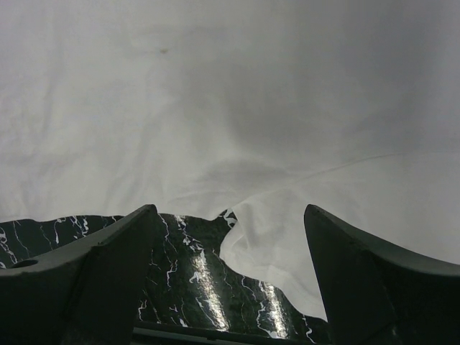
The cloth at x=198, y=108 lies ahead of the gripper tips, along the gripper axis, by 8.4cm.
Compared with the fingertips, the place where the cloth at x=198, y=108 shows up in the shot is higher.
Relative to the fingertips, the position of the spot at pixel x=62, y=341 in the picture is lower.
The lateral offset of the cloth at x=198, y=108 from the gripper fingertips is 2.2cm left.
